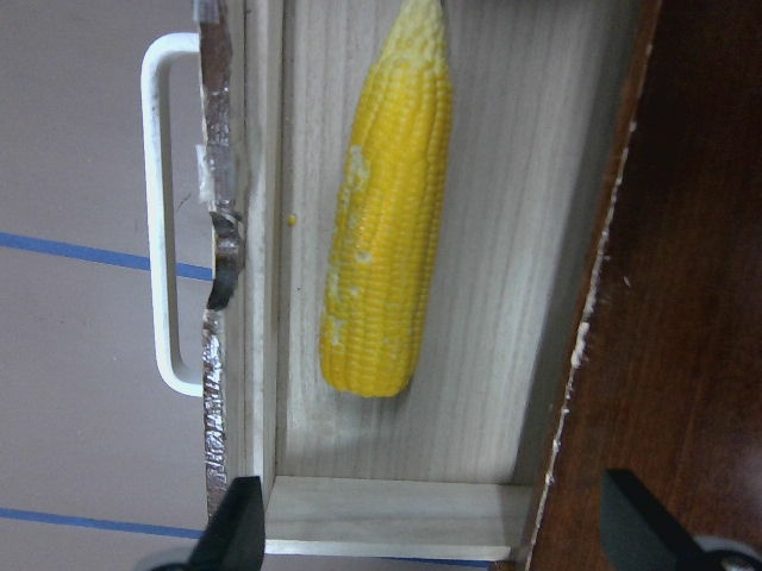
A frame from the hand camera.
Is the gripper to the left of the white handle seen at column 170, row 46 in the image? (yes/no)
No
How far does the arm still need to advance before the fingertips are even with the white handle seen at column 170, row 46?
The white handle seen at column 170, row 46: 8.0 centimetres.
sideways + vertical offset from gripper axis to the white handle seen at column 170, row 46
Move 10.0 centimetres left and 14.7 centimetres up.
